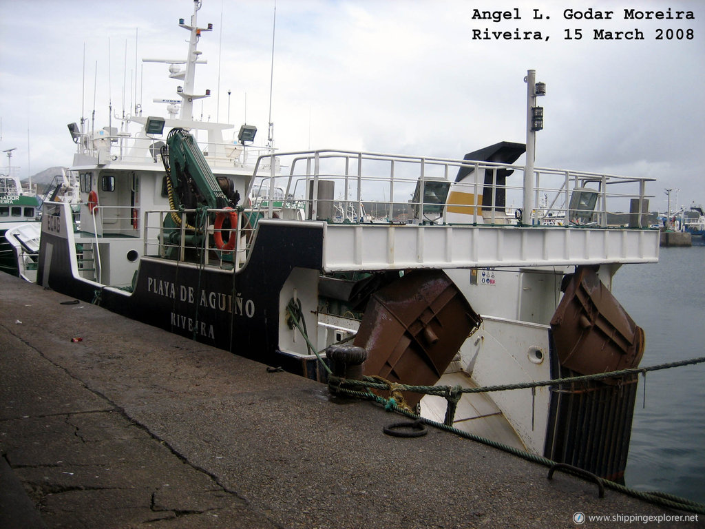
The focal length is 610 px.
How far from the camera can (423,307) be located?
22.5 ft

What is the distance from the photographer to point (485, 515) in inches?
136

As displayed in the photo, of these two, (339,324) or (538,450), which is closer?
(538,450)

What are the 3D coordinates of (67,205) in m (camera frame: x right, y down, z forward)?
(-5.72, -1.18, 12.34)

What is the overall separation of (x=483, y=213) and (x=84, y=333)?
250 inches

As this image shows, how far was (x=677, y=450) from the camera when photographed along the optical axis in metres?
11.2

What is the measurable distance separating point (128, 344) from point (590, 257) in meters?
6.12

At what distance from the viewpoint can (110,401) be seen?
5379 millimetres

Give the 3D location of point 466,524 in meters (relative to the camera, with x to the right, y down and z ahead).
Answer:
(0.62, 1.42, 3.35)

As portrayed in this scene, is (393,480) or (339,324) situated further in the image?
(339,324)

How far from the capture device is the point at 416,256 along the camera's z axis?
21.7 ft

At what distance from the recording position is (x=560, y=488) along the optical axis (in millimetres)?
3799

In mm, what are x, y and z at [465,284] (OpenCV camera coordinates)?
(2326, 403, 12602)

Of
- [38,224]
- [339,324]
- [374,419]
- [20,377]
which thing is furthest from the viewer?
[38,224]

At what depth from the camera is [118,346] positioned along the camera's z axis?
7.74 meters

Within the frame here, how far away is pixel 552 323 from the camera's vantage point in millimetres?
7773

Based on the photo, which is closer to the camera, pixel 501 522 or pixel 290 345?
pixel 501 522

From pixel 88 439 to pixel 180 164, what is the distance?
623 cm

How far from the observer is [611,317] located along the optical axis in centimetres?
815

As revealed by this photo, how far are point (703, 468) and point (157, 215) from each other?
11255 millimetres

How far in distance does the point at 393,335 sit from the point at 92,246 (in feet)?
27.7

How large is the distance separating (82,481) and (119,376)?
105 inches

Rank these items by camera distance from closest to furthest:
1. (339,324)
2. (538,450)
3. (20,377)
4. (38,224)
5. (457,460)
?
(457,460), (20,377), (538,450), (339,324), (38,224)
